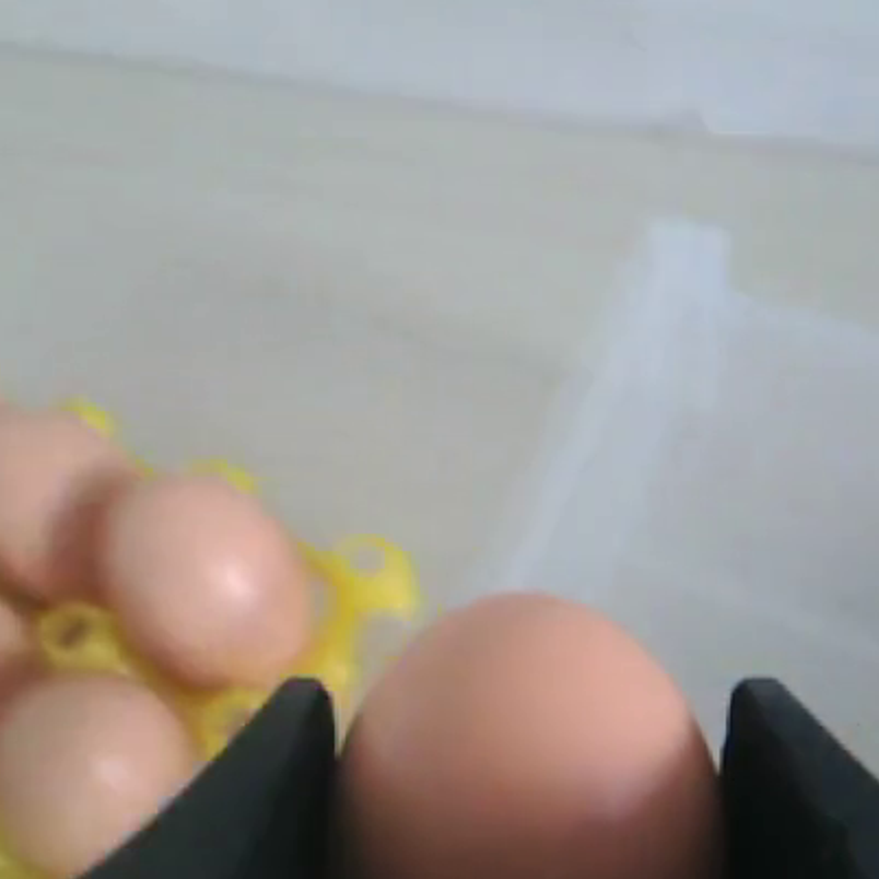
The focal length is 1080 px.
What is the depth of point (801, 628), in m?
0.284
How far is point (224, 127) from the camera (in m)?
0.440
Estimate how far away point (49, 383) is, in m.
0.372
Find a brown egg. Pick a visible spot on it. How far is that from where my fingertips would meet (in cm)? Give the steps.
Where the fingertips would meet: pixel (533, 756), depth ≈ 12.0 cm
Brown egg: pixel (525, 845), depth ≈ 9.1 cm
Ahead = object depth − fingertip depth = 9.1 − 12.0 = -2.9 cm
Right of the fingertips ≈ -0.1 cm
Down from the fingertips ≈ 0.0 cm
Distance = √(ahead² + right² + down²) = √((-2.9)² + (-0.1)² + 0.0²) = 2.9 cm
